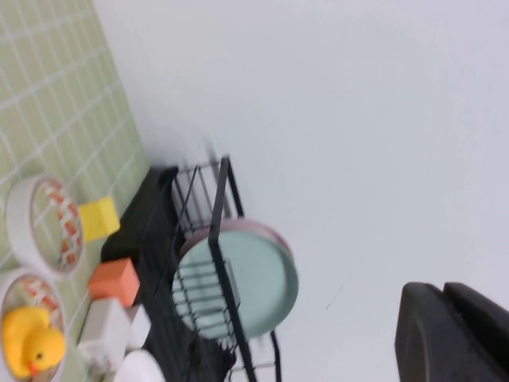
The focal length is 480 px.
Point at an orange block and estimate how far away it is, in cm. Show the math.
Pixel: (114, 278)
Edge pixels: (93, 274), (139, 285)
Span in the image = √((139 − 93)² + (285 − 274)²) = 47 px
Physical span ≈ 4.8 cm
Distance = focal length × physical span ÷ span in the image = 480 × 4.8 ÷ 47 = 49.0 cm
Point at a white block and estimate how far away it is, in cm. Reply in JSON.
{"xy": [103, 341], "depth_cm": 44.2}
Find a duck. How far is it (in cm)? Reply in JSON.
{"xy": [34, 345], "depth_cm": 33.1}
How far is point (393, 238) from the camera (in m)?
0.821
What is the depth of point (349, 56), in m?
0.723
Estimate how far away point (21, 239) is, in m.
0.376
